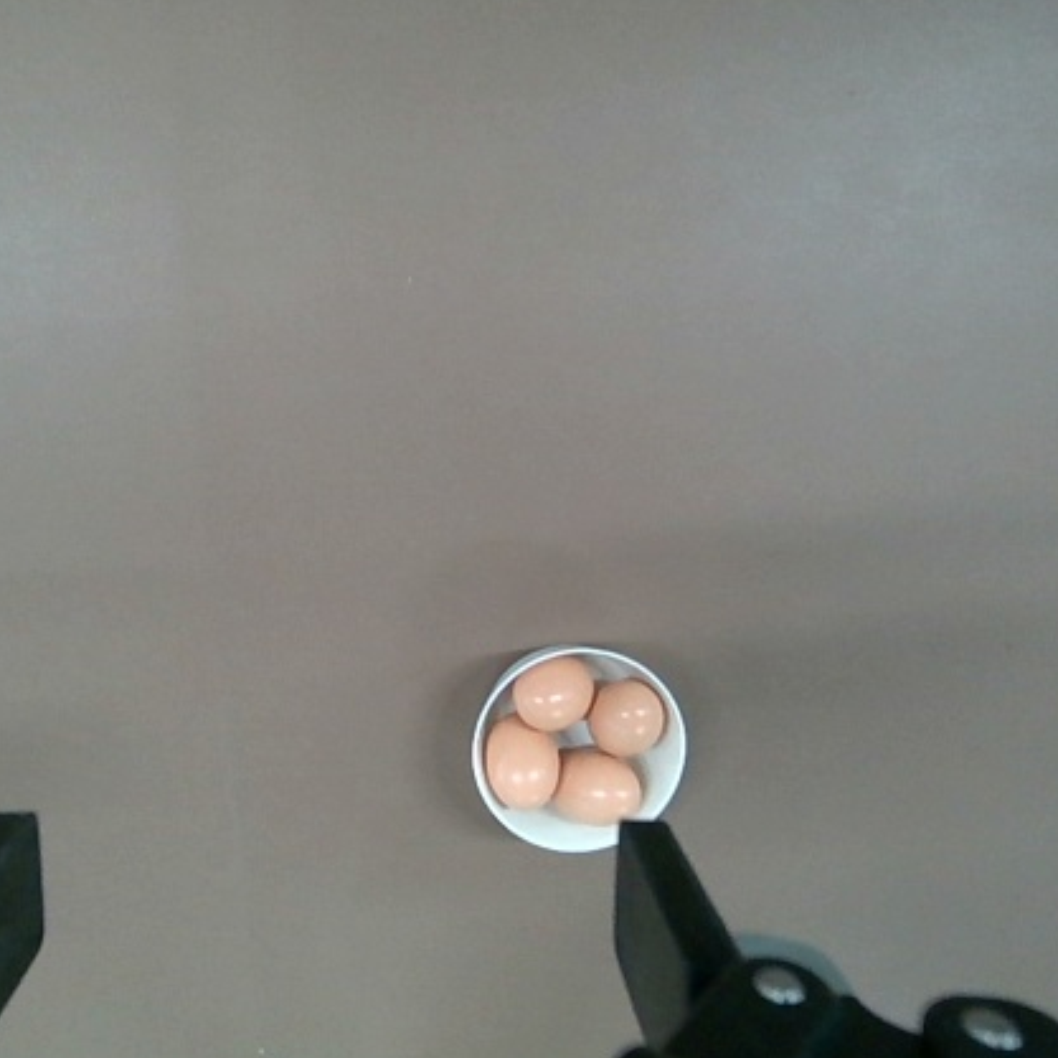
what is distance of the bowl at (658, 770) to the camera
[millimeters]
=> The depth is 557 mm.
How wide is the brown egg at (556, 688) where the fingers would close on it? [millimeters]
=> About 46 mm.
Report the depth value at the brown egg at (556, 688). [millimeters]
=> 538 mm, roughly.
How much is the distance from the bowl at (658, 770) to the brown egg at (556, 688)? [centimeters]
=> About 8.1 cm, straight-line.
